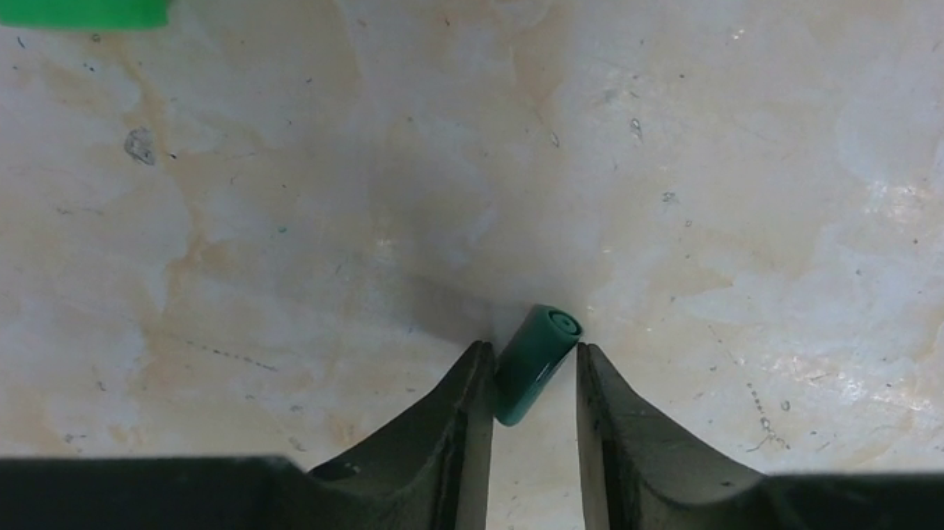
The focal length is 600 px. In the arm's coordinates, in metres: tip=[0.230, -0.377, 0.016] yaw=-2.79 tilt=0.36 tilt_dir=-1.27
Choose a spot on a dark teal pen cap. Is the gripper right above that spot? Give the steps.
Dark teal pen cap: pixel (536, 358)
Spot straight below the gripper: (534, 354)
Gap right in the image ~ 0.000 m
Gap up in the image ~ 0.003 m
Image right, in the arm's axes = (cos(yaw), sin(yaw)) = (cos(-2.79), sin(-2.79)) = (-0.939, -0.344)
Image up, in the arm's axes = (-sin(yaw), cos(yaw)) = (0.344, -0.939)
Move = gap right * image right + gap up * image up = 0.000 * (-0.939, -0.344) + 0.003 * (0.344, -0.939) = (0.001, -0.003) m
Goal = tip + move = (0.230, -0.377) + (0.001, -0.003) = (0.231, -0.380) m
Distance to move = sqrt(0.001**2 + (-0.003)**2) = 0.003 m
Lined up (within 0.02 m)? 0.003 < 0.02, so yes
